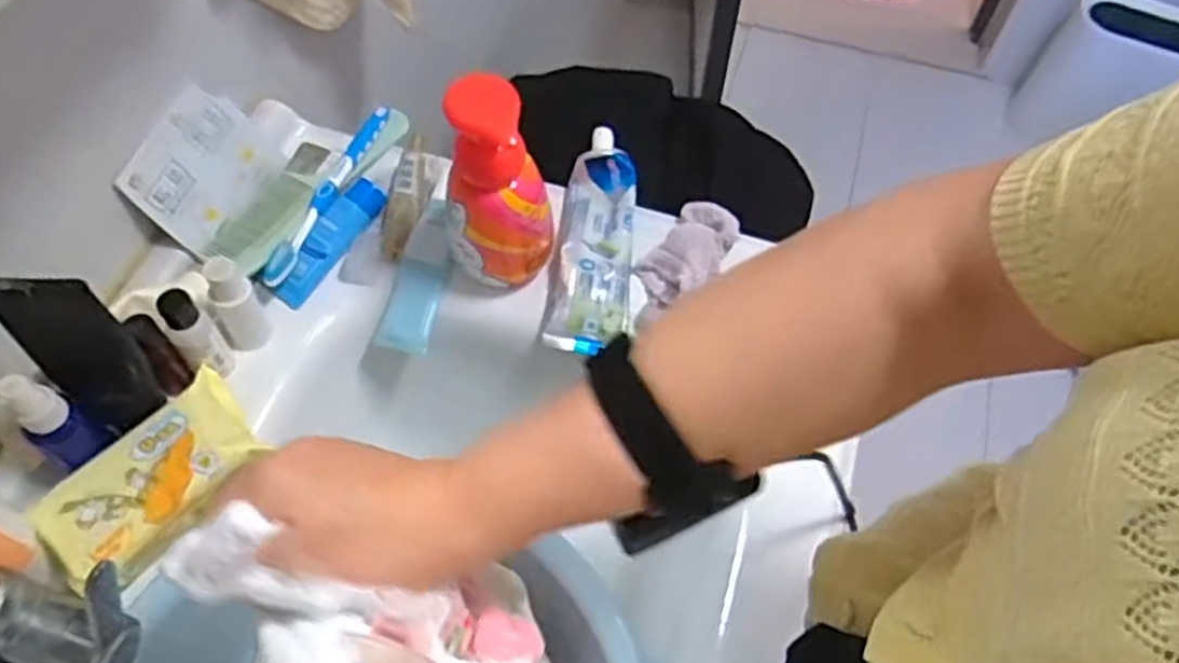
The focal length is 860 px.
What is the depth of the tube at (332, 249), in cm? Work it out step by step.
Edges: (376, 184), (278, 298)
Real span across the line of sight ≈ 10.8 cm
Apparent span = √((376 − 278)² + (298 − 184)²) = 150 px
Depth = focal length × real span ÷ apparent span = 860 × 10.8 ÷ 150 = 61.9 cm
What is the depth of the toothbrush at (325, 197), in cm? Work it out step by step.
Edges: (391, 108), (264, 285)
Real span across the line of sight ≈ 16.2 cm
Apparent span = √((391 − 264)² + (285 − 108)²) = 218 px
Depth = focal length × real span ÷ apparent span = 860 × 16.2 ÷ 218 = 63.9 cm
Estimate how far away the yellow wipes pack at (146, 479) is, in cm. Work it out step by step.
Edges: (58, 563), (244, 413)
Real span across the line of sight ≈ 14.2 cm
Apparent span = √((244 − 58)² + (563 − 413)²) = 239 px
Depth = focal length × real span ÷ apparent span = 860 × 14.2 ÷ 239 = 51.1 cm
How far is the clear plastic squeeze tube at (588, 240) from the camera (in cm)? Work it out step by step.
Edges: (613, 132), (578, 355)
Real span across the line of sight ≈ 16.6 cm
Apparent span = √((613 − 578)² + (355 − 132)²) = 226 px
Depth = focal length × real span ÷ apparent span = 860 × 16.6 ÷ 226 = 63.2 cm
